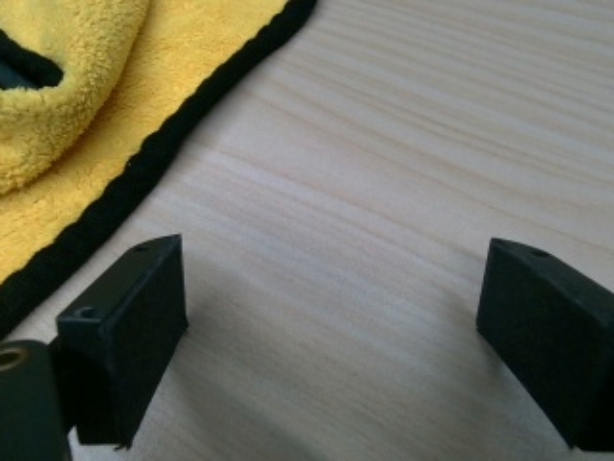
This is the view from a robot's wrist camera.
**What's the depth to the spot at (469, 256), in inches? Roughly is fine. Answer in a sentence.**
Seen from the camera, the spot at (469, 256) lies at a depth of 5 inches.

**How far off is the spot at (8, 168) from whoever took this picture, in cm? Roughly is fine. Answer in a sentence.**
Along the camera's viewing axis, the spot at (8, 168) is 12 centimetres out.

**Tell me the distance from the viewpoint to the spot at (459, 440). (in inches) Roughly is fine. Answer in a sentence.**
Relative to the camera, the spot at (459, 440) sits at a depth of 4 inches.

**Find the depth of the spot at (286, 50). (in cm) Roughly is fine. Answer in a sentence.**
Looking through the camera, the spot at (286, 50) is about 16 centimetres away.

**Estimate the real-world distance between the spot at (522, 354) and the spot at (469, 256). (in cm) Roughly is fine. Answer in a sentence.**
The vector from the spot at (522, 354) to the spot at (469, 256) has a length of 4 centimetres.

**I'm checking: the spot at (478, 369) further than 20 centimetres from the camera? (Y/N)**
N

